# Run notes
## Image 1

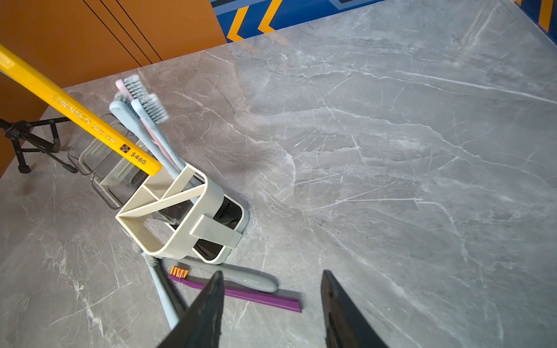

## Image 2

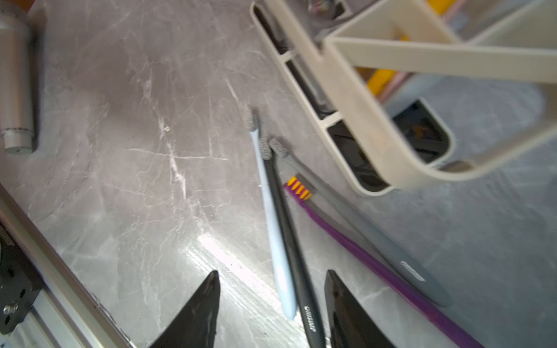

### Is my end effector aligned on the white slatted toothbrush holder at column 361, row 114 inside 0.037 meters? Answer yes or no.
no

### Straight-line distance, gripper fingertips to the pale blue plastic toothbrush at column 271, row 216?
0.094 meters

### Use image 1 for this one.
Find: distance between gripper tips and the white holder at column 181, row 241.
0.119 meters

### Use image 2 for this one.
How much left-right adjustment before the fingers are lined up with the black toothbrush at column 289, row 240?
0.015 meters right

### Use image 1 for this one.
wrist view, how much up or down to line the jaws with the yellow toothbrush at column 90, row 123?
0.053 meters up

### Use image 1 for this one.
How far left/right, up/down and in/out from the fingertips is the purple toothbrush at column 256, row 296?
0.019 meters left / 0.138 meters down / 0.080 meters forward

